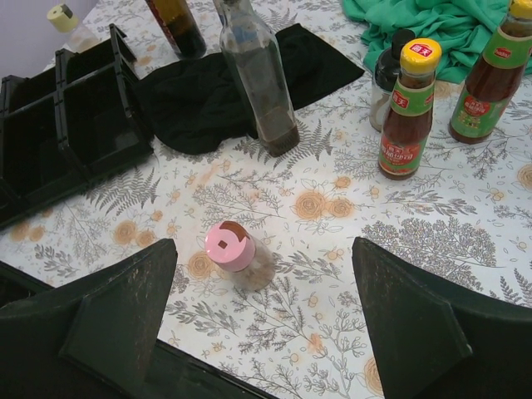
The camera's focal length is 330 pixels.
The pink-lidded shaker is located 20.0 centimetres from the end effector's fingertips.
Aligning the TCP with the red-labelled bottle located at [495, 75] requires a shift to the right.
The axial distance from the jaws to the red-labelled bottle located at [495, 75] is 24.1 centimetres.
